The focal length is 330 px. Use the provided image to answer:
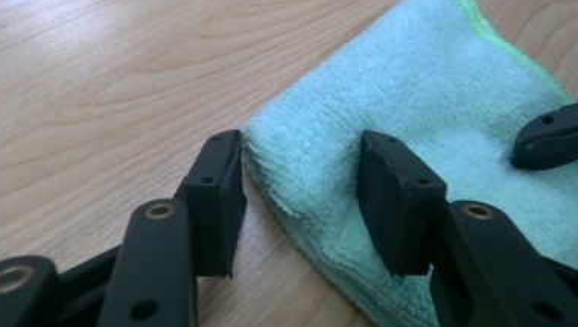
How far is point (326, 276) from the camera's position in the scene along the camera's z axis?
101 millimetres

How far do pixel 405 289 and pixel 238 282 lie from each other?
1.83 inches

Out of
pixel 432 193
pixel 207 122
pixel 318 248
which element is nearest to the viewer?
pixel 432 193

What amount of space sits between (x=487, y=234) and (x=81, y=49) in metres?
0.144

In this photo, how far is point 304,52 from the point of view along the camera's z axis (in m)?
0.143

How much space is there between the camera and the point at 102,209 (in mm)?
99

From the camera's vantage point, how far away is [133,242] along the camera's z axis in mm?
60

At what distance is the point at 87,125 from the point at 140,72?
29 mm

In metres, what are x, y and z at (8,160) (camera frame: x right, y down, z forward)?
(-0.089, -0.001, 0.101)

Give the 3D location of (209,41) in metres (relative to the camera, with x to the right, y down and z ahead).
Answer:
(-0.033, -0.051, 0.137)

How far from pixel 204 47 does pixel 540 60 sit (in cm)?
16.4

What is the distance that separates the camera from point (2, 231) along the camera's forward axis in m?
0.092

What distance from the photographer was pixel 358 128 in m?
0.100

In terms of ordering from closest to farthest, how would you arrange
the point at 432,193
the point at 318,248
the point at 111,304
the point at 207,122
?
the point at 111,304 → the point at 432,193 → the point at 318,248 → the point at 207,122

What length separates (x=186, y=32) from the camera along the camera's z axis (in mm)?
137

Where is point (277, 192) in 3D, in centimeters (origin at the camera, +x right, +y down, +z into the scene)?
(-0.3, 0.8, 9.1)

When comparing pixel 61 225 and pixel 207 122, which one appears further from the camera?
pixel 207 122

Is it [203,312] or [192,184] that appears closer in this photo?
[192,184]

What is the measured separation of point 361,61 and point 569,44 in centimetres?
14.4

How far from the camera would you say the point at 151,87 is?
0.122 metres

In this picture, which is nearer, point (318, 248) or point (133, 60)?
point (318, 248)

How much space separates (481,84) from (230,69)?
94 millimetres

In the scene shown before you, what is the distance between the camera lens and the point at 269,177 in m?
0.093
